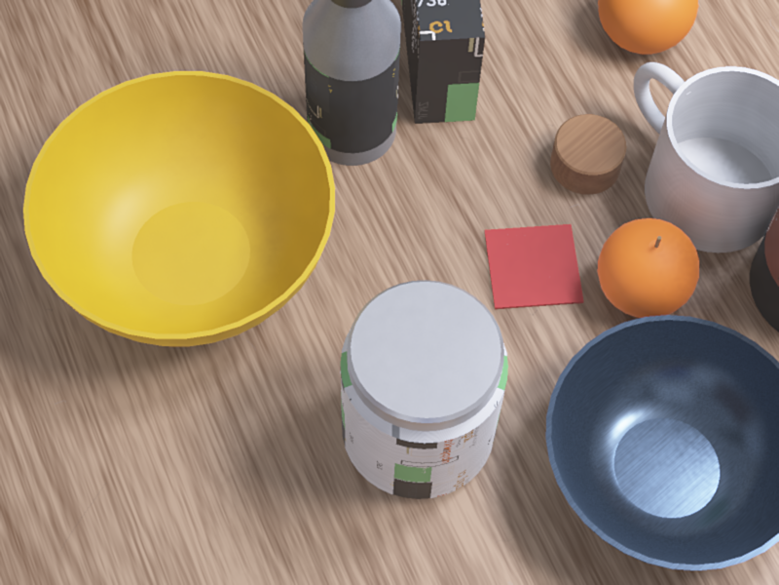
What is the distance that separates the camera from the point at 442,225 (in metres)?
0.949

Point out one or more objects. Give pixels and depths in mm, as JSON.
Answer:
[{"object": "mug", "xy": [721, 144], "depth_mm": 976}, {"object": "cylinder", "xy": [587, 154], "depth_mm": 945}]

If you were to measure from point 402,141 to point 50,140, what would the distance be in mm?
225

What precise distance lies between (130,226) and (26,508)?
0.613 ft

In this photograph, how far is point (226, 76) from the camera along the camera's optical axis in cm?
91.4

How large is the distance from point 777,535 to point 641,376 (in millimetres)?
127

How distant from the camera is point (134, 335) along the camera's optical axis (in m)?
0.837

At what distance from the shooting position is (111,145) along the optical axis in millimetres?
929

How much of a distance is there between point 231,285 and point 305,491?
5.48 inches

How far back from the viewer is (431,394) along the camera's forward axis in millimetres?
774

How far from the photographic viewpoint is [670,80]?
92.0 cm

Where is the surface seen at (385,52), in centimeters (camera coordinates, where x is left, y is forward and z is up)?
(0.3, 87.4, 13.9)

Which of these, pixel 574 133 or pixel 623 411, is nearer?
pixel 623 411

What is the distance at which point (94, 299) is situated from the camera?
893 millimetres

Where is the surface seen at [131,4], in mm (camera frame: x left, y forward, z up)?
(174, 1023, 194)

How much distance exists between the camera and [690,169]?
2.895ft

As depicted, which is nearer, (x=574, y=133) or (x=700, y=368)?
(x=700, y=368)
